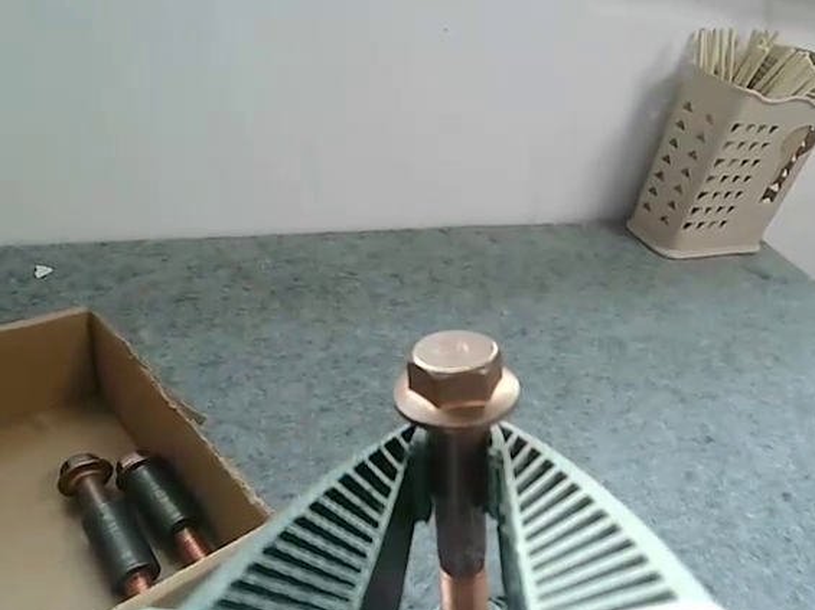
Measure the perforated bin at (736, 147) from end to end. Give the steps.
Actual size ≈ 15.9 cm
Endpoints: (698, 256), (760, 96)
Apparent size = sqrt((760 - 698)^2 + (256 - 96)^2) = 172 px
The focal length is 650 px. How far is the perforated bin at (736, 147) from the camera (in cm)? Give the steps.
Distance = focal length * actual size / apparent size = 650 * 15.9 / 172 = 60.1 cm
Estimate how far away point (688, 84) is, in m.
0.588
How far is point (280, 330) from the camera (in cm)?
40.0
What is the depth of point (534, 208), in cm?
61.1
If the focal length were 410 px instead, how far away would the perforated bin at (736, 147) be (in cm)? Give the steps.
Distance = focal length * actual size / apparent size = 410 * 15.9 / 172 = 37.9 cm
